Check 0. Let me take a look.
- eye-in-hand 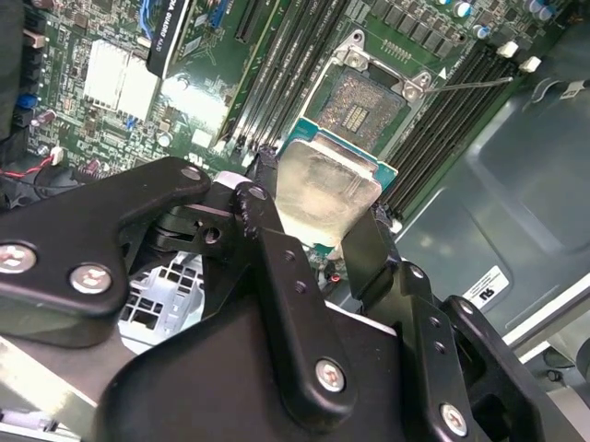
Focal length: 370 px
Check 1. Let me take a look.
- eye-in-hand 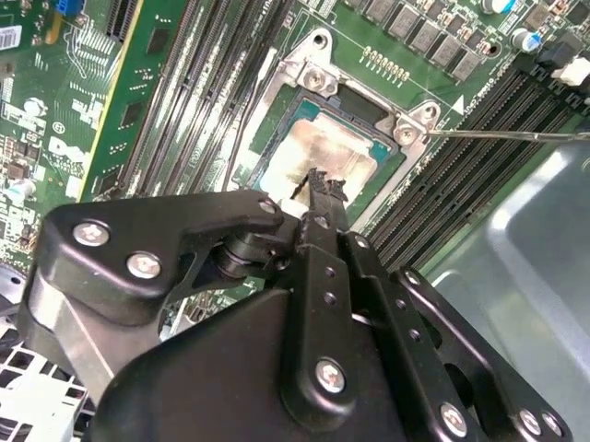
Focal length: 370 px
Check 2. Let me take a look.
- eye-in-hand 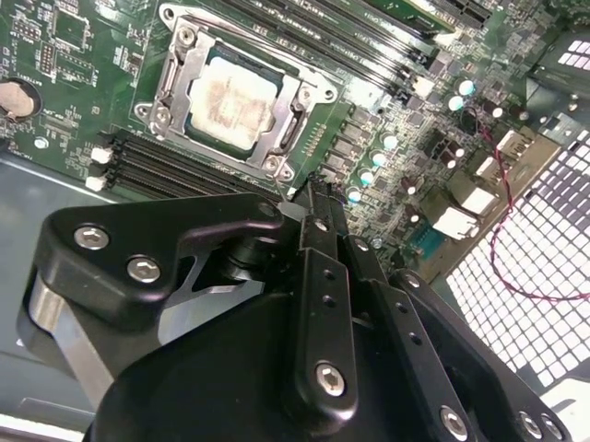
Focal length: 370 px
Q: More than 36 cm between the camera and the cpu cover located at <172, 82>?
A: Nope
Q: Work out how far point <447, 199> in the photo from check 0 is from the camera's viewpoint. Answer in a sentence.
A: The distance from the camera to point <447, 199> in the photo from check 0 is 28 cm.
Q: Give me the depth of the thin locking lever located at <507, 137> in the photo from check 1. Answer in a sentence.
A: The estimated depth of the thin locking lever located at <507, 137> in the photo from check 1 from the camera is 16 cm.
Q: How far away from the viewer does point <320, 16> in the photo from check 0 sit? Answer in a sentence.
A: The camera depth at point <320, 16> in the photo from check 0 is 23 cm.
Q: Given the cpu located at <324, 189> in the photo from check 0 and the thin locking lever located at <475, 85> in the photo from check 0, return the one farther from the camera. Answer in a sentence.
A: Between the cpu located at <324, 189> in the photo from check 0 and the thin locking lever located at <475, 85> in the photo from check 0, the more distant from the lens is the thin locking lever.
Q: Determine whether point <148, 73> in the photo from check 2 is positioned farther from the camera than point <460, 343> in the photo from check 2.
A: Yep
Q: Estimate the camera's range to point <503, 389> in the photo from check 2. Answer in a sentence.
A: In camera coordinates, point <503, 389> in the photo from check 2 has a depth of 8 cm.
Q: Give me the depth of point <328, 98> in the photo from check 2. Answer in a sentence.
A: Relative to the camera, point <328, 98> in the photo from check 2 sits at a depth of 21 cm.
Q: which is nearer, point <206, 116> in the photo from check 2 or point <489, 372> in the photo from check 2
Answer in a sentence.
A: When point <206, 116> in the photo from check 2 and point <489, 372> in the photo from check 2 are compared by distance to the camera, the closer is point <489, 372> in the photo from check 2.
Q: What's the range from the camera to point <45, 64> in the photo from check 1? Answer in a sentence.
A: The photo places point <45, 64> in the photo from check 1 at a depth of 15 cm.
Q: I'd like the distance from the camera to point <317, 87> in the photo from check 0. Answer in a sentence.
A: The camera depth at point <317, 87> in the photo from check 0 is 26 cm.
